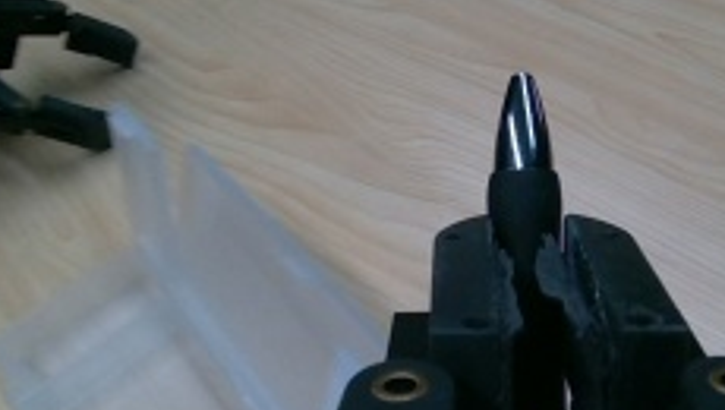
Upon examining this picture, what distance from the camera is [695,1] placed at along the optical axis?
0.366 meters

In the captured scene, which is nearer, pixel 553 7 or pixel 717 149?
pixel 717 149

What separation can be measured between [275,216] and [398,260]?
73mm

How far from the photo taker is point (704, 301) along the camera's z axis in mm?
250

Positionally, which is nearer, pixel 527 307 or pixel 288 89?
pixel 527 307

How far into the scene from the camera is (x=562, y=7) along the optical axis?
39.3 centimetres

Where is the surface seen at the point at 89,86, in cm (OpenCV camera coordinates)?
(-17.0, -7.5, 46.9)

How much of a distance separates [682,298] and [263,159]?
0.223 metres

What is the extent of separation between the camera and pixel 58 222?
1.264 ft

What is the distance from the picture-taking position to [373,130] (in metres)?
0.367

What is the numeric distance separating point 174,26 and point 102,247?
0.631 feet

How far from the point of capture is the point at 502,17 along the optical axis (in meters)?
0.402

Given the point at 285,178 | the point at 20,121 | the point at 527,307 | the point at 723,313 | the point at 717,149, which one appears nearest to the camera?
the point at 527,307

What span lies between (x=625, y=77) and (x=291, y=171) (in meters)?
0.180

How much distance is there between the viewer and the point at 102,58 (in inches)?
18.18

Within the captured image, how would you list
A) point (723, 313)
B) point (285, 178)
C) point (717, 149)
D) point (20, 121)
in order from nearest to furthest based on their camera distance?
point (723, 313) → point (717, 149) → point (285, 178) → point (20, 121)

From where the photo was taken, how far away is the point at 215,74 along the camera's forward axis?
441 millimetres

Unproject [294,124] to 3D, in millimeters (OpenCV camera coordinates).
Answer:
(-35, -44, 388)

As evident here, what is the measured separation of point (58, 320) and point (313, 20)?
233 mm

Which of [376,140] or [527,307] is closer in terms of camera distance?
[527,307]

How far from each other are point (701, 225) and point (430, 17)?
0.715 feet

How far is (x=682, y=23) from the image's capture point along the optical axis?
0.357m

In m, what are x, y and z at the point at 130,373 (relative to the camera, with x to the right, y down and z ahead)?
(-0.096, 0.072, 0.307)
